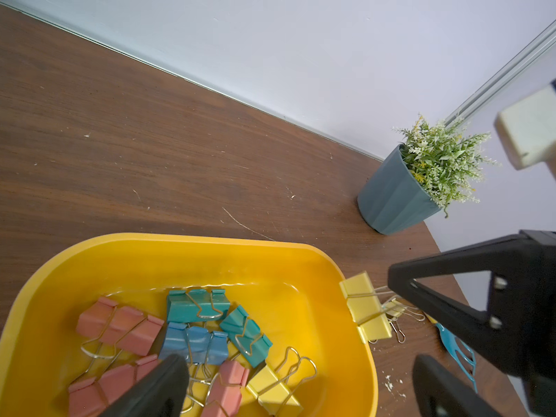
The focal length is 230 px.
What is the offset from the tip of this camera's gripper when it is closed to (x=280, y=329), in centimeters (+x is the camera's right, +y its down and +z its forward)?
(-0.4, 6.8, 16.0)

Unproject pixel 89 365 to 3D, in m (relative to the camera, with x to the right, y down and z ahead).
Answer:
(-0.136, 0.106, 0.173)

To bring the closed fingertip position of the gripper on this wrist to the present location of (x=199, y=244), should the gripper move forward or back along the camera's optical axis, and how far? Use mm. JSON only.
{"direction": "forward", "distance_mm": 107}

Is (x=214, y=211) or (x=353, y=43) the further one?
(x=353, y=43)

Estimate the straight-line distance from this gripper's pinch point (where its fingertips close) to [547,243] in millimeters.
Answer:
131

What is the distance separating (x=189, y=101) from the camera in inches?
15.40

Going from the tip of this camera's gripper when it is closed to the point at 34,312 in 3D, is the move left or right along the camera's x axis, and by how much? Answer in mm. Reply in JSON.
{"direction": "left", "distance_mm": 140}

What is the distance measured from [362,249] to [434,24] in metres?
0.42

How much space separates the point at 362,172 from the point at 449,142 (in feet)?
0.69

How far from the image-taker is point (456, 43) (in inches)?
18.66

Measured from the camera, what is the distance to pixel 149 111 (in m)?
0.34

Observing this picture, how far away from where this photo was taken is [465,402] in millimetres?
58

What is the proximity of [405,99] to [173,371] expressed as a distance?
2.138 ft

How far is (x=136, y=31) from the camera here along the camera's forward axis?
37.7 centimetres

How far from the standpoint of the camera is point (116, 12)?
35.9 centimetres

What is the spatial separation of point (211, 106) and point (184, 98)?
0.04 meters

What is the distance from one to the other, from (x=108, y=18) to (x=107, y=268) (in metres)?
0.35

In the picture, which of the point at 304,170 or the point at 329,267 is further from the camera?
the point at 304,170

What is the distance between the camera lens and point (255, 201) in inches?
13.52

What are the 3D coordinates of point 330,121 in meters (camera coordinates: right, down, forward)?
(0.127, -0.189, 0.557)

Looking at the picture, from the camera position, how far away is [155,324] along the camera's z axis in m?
0.20

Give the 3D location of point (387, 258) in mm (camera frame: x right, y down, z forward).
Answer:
(209, 90, 423)

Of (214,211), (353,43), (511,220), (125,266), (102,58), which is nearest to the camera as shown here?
(125,266)

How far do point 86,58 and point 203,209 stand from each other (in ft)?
0.80

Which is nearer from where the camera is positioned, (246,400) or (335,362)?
(246,400)

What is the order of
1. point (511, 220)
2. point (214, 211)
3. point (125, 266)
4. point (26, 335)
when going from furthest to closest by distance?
1. point (511, 220)
2. point (214, 211)
3. point (125, 266)
4. point (26, 335)

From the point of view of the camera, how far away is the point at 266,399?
0.20 metres
